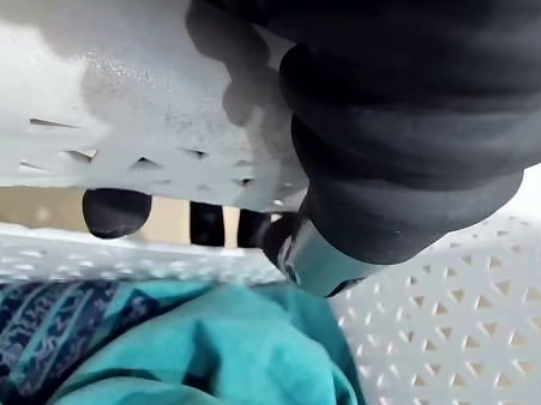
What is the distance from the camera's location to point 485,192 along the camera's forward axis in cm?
6.6

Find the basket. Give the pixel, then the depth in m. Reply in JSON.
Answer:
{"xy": [85, 68], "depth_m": 0.057}

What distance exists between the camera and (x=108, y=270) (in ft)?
0.451

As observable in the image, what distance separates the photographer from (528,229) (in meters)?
0.151

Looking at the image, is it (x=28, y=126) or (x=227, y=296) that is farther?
(x=227, y=296)

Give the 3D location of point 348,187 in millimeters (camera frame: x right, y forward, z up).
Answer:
(14, 67, 3)

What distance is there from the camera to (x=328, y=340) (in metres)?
0.190

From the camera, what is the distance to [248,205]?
10.6 cm

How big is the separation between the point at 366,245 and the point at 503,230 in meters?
0.108

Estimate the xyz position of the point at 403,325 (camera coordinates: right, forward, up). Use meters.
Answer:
(0.063, 0.177, -0.059)

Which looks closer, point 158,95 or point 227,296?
point 158,95

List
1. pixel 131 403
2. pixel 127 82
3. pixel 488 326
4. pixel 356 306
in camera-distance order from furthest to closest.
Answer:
pixel 356 306, pixel 488 326, pixel 131 403, pixel 127 82

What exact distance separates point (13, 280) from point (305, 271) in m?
0.116

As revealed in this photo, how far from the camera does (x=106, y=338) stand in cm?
13.5

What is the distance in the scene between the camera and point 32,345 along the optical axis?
12.2cm

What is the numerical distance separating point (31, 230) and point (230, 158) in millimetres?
73

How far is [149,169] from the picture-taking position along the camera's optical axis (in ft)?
0.267

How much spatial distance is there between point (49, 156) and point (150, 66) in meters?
0.031
